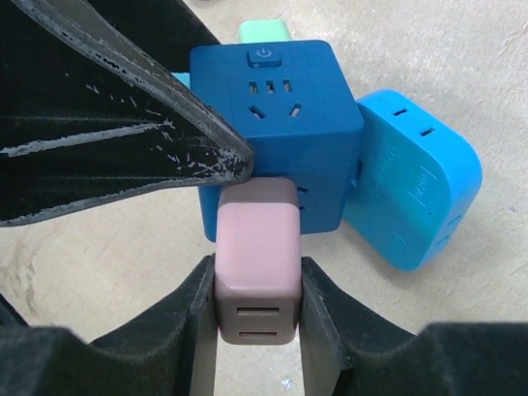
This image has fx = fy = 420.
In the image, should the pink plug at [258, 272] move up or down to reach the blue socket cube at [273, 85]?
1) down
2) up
2) up
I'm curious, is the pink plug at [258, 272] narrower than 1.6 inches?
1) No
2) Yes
2) Yes
